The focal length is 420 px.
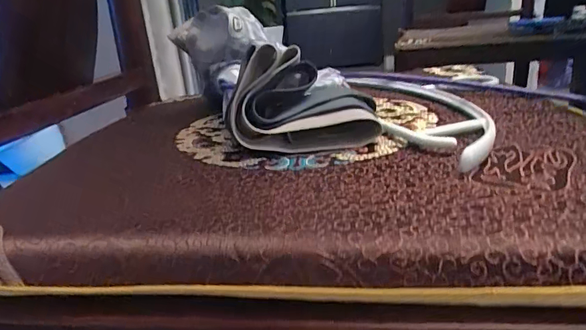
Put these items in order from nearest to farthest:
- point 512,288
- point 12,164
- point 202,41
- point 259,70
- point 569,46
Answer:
point 512,288 < point 259,70 < point 12,164 < point 202,41 < point 569,46

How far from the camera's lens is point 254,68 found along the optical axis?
30.1 cm

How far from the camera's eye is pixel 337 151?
299mm

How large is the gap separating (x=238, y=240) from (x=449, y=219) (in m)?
0.10

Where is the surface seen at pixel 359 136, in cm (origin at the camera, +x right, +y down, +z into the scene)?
(4.8, -2.0, 30.4)

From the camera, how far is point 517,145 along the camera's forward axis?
27.3cm

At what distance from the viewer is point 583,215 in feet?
0.60

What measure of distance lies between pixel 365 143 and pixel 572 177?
12.9 centimetres

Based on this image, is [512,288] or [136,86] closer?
[512,288]

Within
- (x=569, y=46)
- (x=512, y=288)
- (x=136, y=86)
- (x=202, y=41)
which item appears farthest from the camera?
(x=569, y=46)

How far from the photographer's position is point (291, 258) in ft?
0.61

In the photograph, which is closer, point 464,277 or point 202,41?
point 464,277

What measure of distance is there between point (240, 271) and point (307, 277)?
0.03 m

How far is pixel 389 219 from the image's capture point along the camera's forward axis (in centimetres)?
19.6

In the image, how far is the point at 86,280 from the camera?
0.665 feet

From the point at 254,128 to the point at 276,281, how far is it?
14.4 cm

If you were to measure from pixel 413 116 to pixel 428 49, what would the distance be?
712mm

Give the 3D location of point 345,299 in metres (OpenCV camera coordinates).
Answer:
(0.023, 0.059, 0.184)

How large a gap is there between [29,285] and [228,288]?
4.11 inches

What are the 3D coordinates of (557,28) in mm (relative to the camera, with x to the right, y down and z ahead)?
(595, -307, 942)

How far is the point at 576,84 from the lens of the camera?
3.480 feet

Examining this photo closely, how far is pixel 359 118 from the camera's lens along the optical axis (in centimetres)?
30.0

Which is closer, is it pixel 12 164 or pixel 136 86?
pixel 12 164
